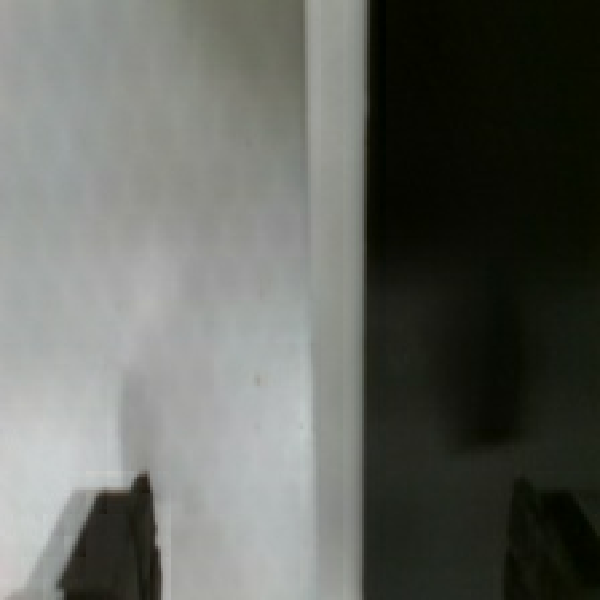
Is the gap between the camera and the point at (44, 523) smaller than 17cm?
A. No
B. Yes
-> B. Yes
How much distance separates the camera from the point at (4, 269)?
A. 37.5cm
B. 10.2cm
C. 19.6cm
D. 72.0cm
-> B. 10.2cm
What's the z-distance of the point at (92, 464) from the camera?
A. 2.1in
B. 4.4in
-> B. 4.4in
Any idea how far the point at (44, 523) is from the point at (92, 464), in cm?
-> 1.8cm
